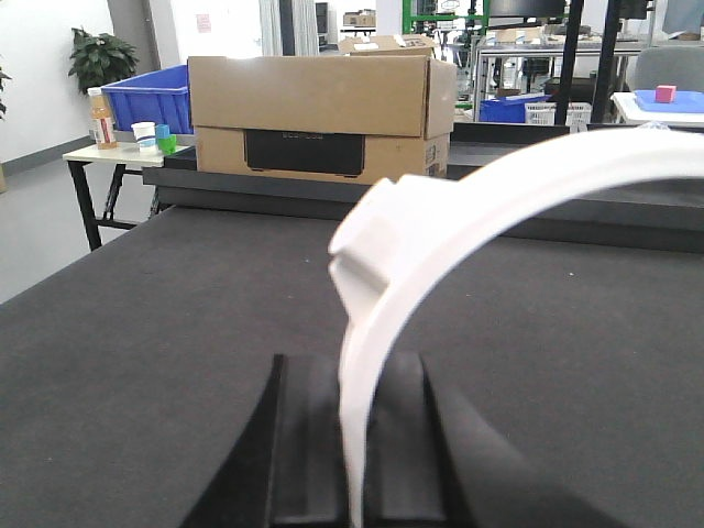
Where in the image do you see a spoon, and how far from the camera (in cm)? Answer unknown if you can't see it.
unknown
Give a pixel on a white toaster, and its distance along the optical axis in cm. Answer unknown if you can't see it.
unknown
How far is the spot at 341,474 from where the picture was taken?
8.0 centimetres
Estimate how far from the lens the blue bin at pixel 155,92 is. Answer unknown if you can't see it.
165.3 centimetres
